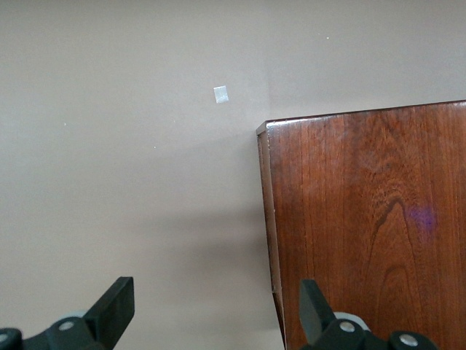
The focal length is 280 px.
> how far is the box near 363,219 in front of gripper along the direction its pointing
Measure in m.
0.197 m from the fingertips.
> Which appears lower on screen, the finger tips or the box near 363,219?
The finger tips are lower in the image.
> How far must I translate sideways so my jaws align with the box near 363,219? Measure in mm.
I'd say 175 mm to the right.
